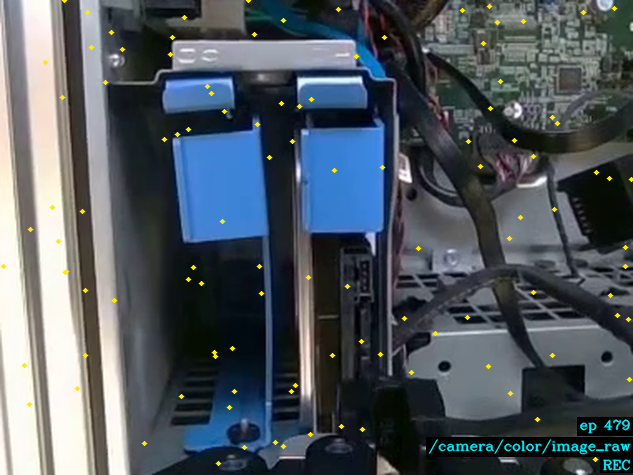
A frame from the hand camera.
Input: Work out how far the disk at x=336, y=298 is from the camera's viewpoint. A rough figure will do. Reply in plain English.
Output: 7 in.
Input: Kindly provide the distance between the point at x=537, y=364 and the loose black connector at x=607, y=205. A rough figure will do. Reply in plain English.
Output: It's about 5 in.
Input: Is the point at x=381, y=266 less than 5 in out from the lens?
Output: no
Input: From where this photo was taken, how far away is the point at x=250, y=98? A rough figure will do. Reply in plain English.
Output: The depth is 7 in.
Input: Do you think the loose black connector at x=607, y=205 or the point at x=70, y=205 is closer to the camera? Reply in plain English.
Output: That's the loose black connector at x=607, y=205.
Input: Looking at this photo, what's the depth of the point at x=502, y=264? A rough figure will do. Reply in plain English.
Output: It's about 9 in away.
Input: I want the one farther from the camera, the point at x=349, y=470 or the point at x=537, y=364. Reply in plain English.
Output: the point at x=537, y=364
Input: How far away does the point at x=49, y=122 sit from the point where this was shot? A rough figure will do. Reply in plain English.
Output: About 12 in.
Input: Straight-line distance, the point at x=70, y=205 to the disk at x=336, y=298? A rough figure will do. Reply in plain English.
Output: About 8 in apart.
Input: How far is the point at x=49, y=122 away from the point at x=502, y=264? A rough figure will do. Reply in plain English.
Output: roughly 9 in
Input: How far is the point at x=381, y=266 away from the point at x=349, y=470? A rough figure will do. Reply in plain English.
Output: I'd say 3 in.
